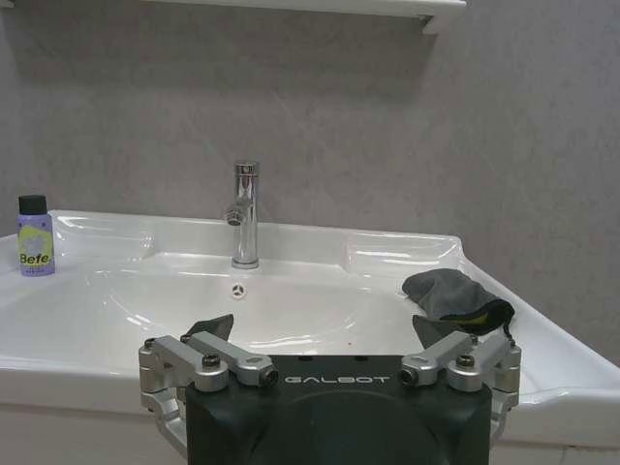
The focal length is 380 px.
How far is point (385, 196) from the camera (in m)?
0.735
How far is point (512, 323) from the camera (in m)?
0.468
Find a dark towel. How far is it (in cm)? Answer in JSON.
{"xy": [453, 294], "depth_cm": 49.6}
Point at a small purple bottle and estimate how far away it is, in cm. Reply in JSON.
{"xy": [35, 248], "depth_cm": 56.9}
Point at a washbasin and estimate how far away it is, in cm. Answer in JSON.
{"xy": [58, 349], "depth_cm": 50.2}
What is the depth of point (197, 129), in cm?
71.5
